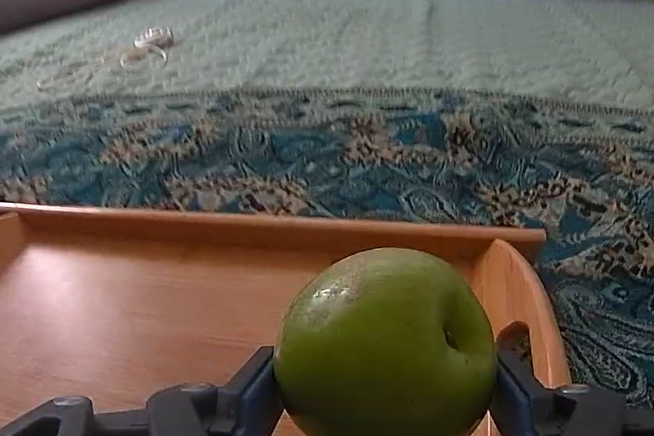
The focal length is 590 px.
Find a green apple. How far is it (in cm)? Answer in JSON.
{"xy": [385, 354], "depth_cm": 10.9}
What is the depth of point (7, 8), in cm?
109.3
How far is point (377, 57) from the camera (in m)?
0.730
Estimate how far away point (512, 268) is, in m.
0.294
